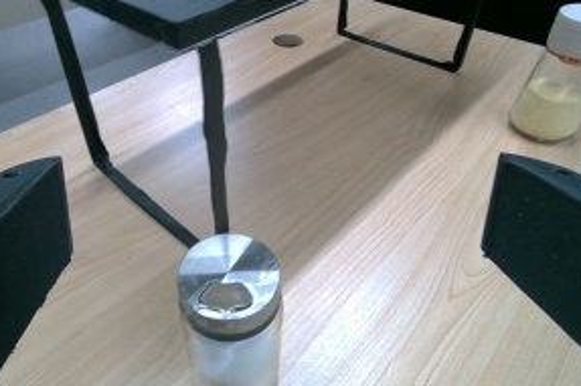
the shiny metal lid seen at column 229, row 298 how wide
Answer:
~6.6 cm
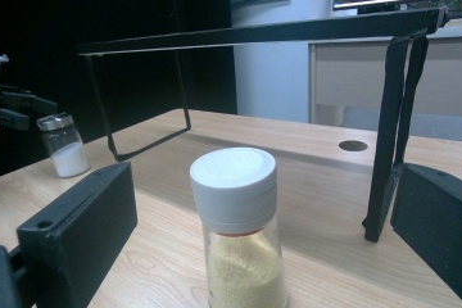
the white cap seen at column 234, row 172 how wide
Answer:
~6.1 cm
